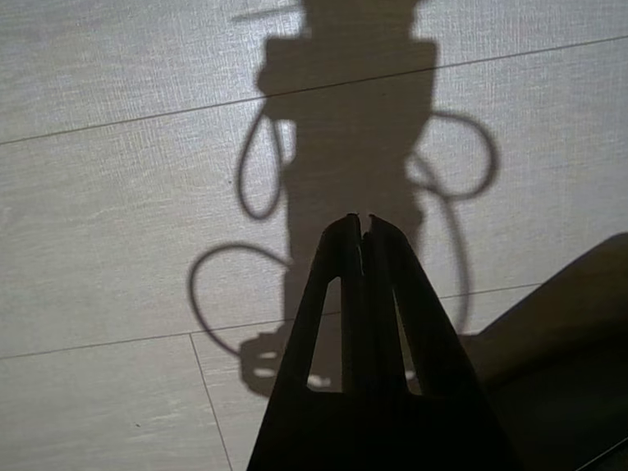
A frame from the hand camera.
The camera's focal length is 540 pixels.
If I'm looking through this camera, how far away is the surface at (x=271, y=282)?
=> 18.8 inches
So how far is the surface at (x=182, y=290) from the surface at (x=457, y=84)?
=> 11.5 inches
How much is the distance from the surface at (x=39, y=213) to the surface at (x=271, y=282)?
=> 8.1 inches
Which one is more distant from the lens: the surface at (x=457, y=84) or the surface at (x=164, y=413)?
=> the surface at (x=164, y=413)
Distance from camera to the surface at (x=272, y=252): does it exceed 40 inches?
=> no
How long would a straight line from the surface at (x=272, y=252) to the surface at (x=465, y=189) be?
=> 6.8 inches
